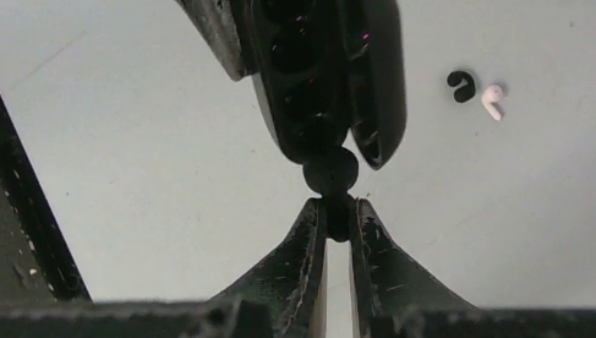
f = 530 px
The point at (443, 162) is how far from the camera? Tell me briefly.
Its depth is about 44.7 cm.
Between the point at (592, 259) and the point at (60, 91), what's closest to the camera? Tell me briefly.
That's the point at (60, 91).
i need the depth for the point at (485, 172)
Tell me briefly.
Around 45.3 cm.
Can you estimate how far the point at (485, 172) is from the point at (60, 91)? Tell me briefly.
35.0 cm
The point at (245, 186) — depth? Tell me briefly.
It's roughly 43.2 cm from the lens.
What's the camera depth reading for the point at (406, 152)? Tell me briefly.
The point at (406, 152) sits about 44.1 cm away.
